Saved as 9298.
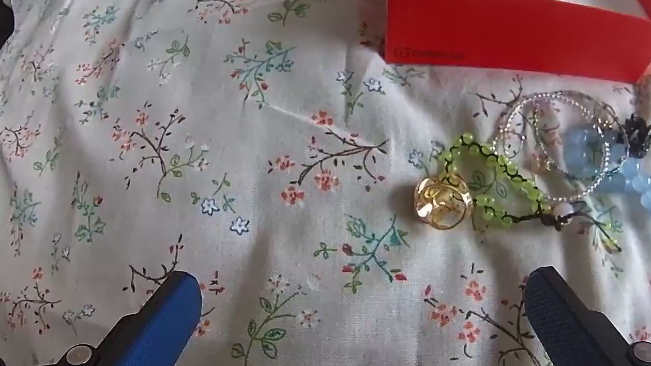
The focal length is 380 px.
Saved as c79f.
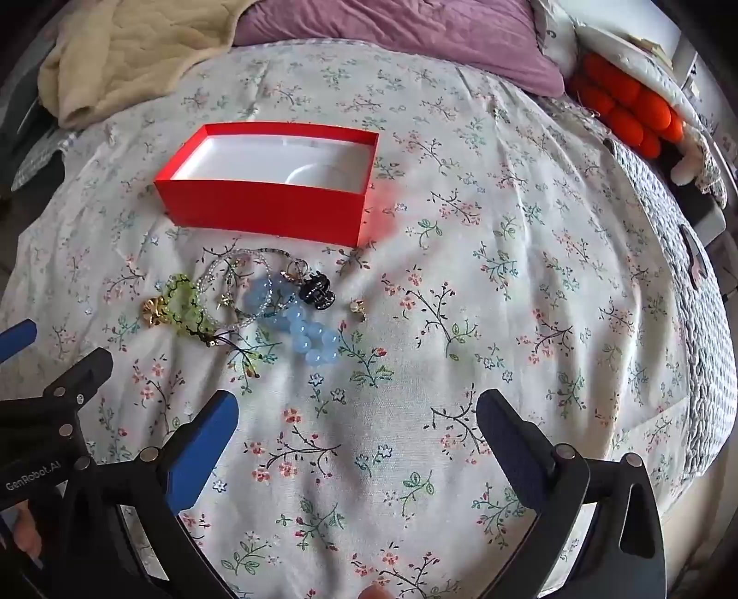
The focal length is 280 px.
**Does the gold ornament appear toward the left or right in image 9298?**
Right

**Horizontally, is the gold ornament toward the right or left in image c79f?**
Left

